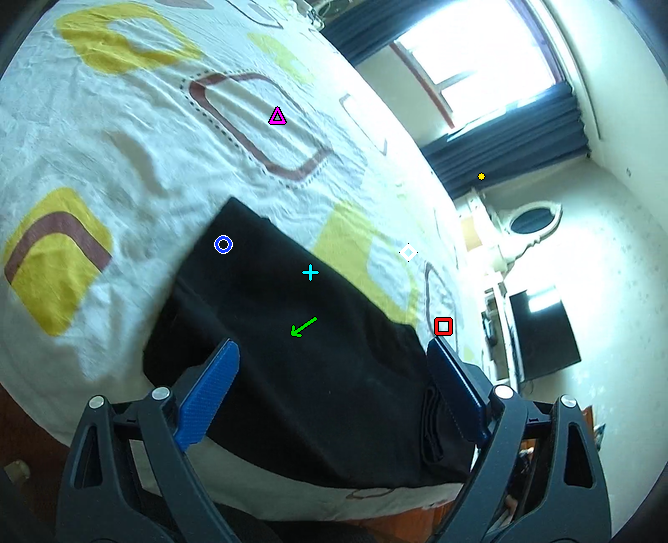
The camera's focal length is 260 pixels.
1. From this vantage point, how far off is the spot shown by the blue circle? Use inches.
6.7 inches.
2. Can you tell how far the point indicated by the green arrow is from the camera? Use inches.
7.6 inches.
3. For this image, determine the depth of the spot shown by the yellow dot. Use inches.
110.2 inches.
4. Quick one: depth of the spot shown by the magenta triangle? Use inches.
12.8 inches.
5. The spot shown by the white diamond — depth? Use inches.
20.8 inches.
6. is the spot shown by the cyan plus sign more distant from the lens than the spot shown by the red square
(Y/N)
N.
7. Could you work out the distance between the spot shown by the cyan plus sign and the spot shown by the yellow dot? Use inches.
136.5 inches.
